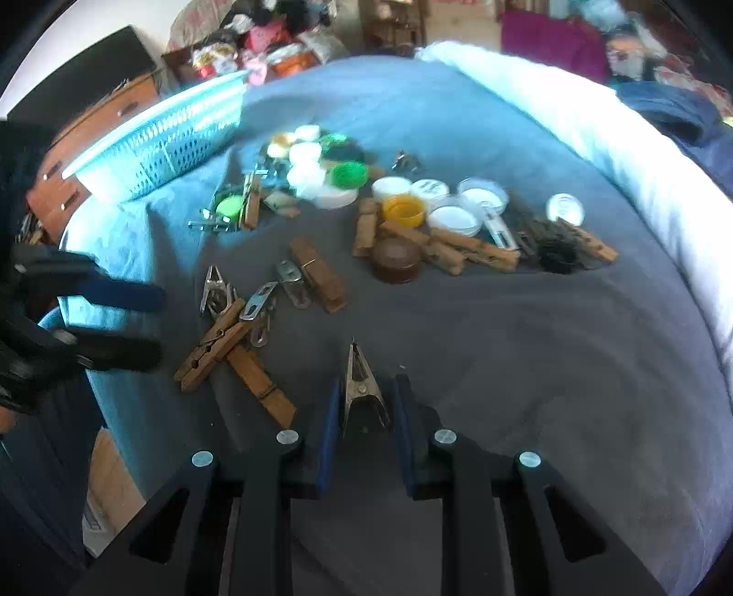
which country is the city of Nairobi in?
Nairobi is in Kenya.
Need to know the nearer one: the surface at column 400, row 408 or the light blue plastic basket at column 168, row 133.
The surface at column 400, row 408 is closer to the camera.
Please compare the surface at column 583, row 387 and the surface at column 426, row 96 and say which is nearer to the camera.
The surface at column 583, row 387, by the look of it.
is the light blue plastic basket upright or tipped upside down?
It looks upright, with its rim facing up.
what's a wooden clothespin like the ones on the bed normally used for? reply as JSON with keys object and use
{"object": "wooden clothespin", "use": "holding laundry on a line while it dries"}
Need the farther of the surface at column 540, row 204 and the metal clip at column 361, row 390 from the camera.
The more distant is the surface at column 540, row 204.
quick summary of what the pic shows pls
A gripper is positioned around a small metal clip on a bed scattered with wooden clothespins, metal clips and bottle caps, with a plastic basket and piles of clothes behind.
